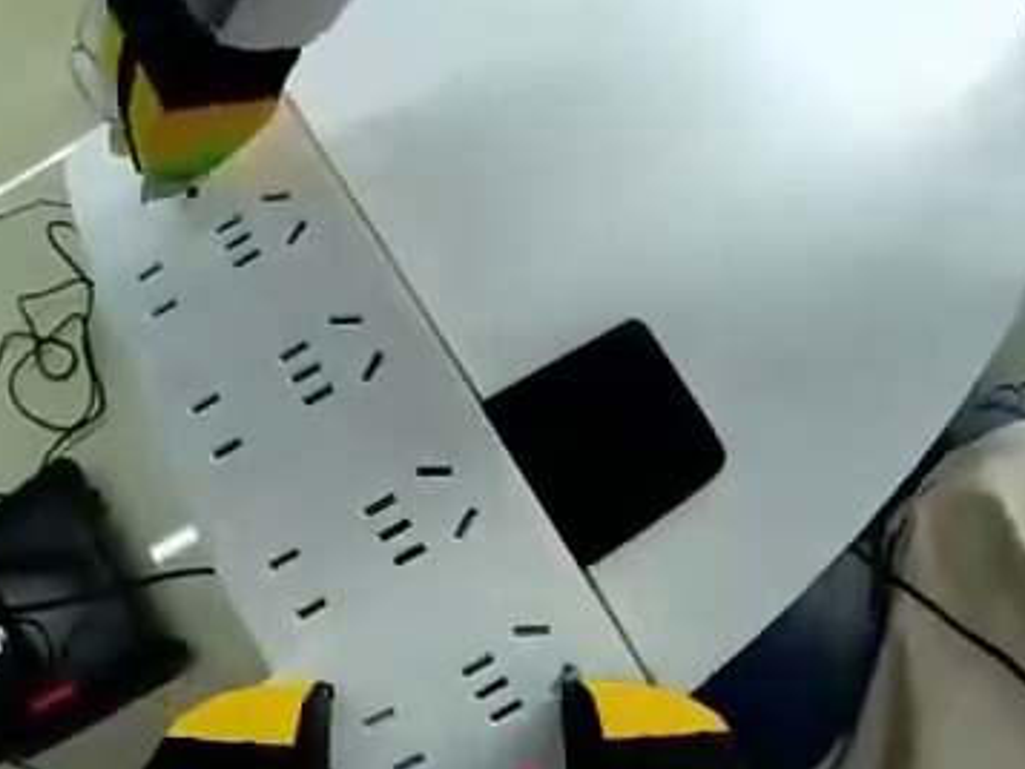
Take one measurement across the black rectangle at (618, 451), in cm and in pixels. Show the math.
Real span ≈ 5.0 cm
Endpoints: (560, 356), (659, 518)
Apparent span = √((659 - 560)² + (518 - 356)²) = 190 px
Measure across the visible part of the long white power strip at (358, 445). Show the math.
Real span ≈ 7.2 cm
Endpoints: (202, 541), (464, 381)
Apparent span = √((464 - 202)² + (541 - 381)²) = 307 px
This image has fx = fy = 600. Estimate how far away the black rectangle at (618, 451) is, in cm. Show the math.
Depth = focal length · real span / apparent span = 600 · 5.0 / 190 = 15.8 cm
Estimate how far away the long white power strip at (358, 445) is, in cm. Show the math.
Depth = focal length · real span / apparent span = 600 · 7.2 / 307 = 14.1 cm
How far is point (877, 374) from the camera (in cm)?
17.0
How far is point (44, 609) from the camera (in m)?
0.732
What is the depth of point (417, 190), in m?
0.170
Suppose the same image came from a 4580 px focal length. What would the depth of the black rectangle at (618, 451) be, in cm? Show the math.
Depth = focal length · real span / apparent span = 4580 · 5.0 / 190 = 120.5 cm
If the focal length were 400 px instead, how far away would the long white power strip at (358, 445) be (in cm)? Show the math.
Depth = focal length · real span / apparent span = 400 · 7.2 / 307 = 9.4 cm
